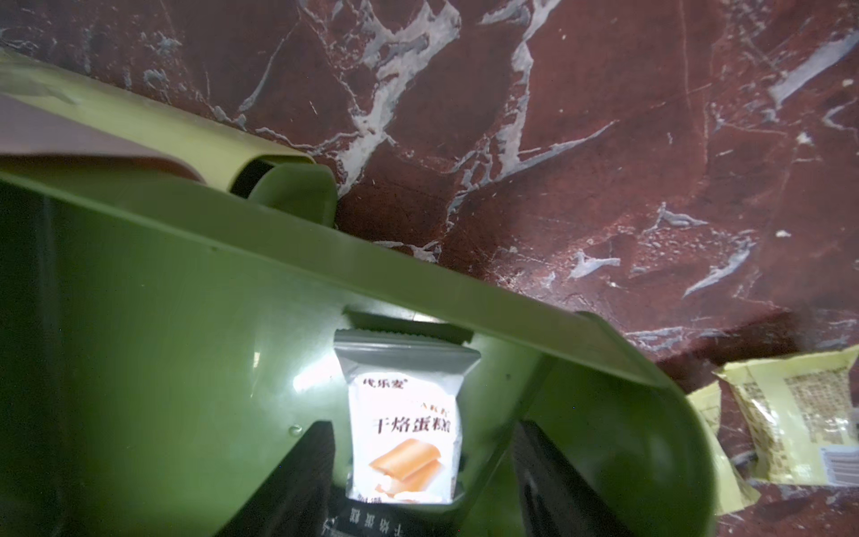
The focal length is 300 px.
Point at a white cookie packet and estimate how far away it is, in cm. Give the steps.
Position in the image: (404, 373)
Edges: (393, 503), (408, 335)
Apparent span = √((408 − 393)² + (503 − 335)²) = 169 px
Actual span ≈ 7.2 cm
Distance from the camera = focal length × actual span / apparent span = 300 × 7.2 / 169 = 12.8 cm
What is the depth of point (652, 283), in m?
0.16
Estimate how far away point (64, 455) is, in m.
0.14
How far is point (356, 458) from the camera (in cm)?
12.8
